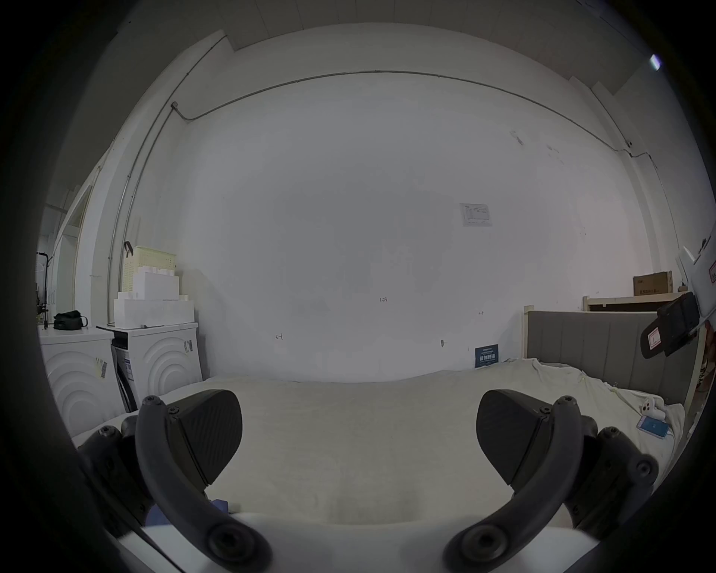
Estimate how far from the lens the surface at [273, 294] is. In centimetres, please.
123.7 centimetres
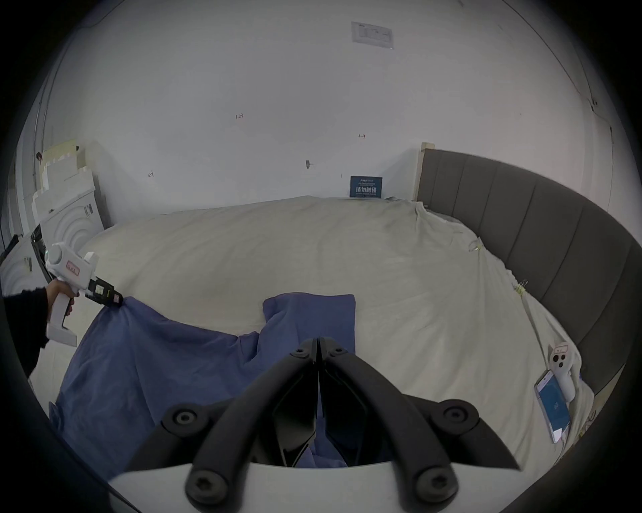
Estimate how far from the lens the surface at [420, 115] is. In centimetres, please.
74.5 centimetres
